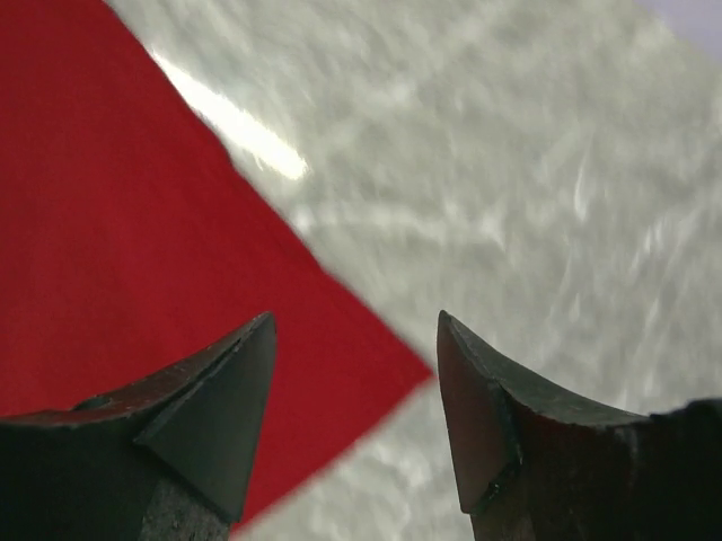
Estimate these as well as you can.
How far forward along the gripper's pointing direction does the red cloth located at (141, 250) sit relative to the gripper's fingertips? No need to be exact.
13 cm
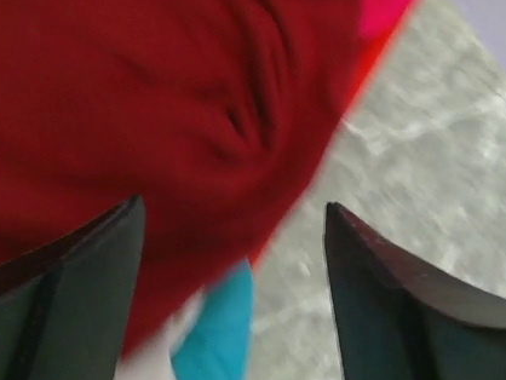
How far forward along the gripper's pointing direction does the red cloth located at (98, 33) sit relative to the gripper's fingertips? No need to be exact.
8 cm
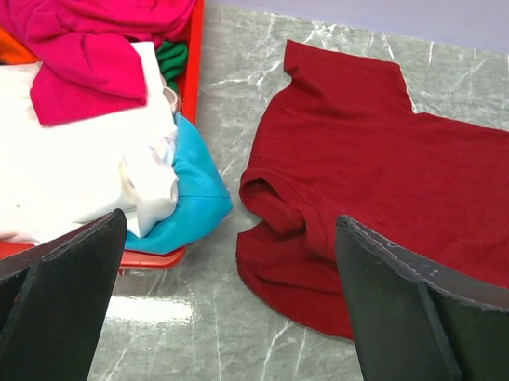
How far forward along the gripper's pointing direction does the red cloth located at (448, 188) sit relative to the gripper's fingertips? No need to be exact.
22 cm
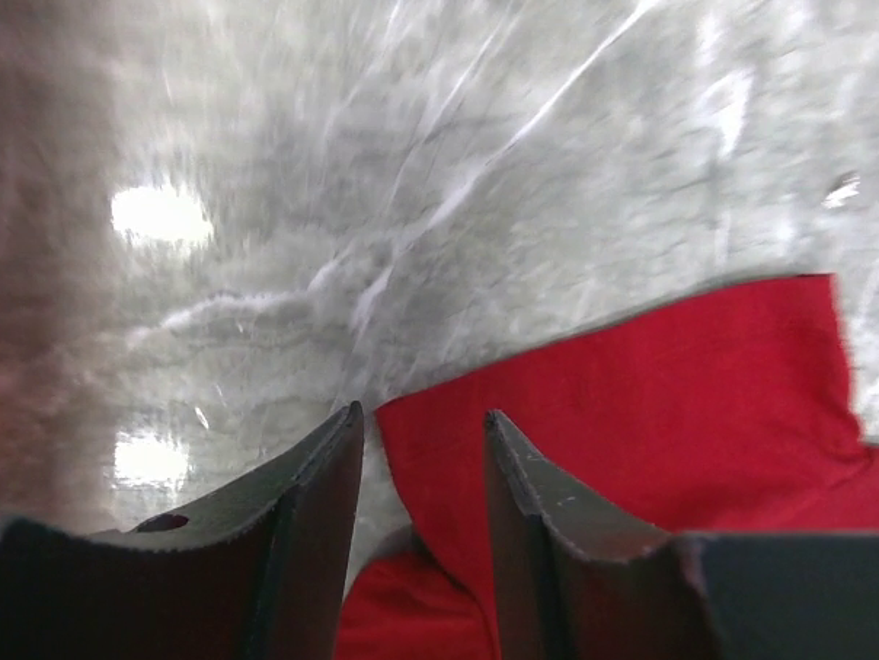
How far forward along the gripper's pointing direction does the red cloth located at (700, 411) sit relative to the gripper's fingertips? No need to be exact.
4 cm
